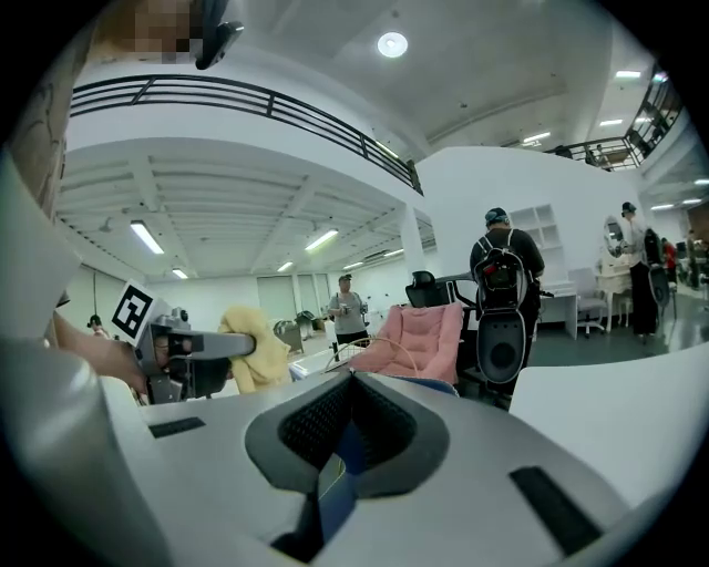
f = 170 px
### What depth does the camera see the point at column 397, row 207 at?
The camera is 8.7 feet from the point at column 397, row 207.

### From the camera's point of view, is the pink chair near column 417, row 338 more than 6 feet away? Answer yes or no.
No.

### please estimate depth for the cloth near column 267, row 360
Somewhere near 0.7 feet.

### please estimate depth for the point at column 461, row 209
I'd say 8.5 feet.

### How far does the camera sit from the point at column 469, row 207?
It's about 8.1 feet away.

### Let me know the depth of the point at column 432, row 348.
Approximately 3.7 feet.

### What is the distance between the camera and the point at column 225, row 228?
I'd say 8.3 feet.

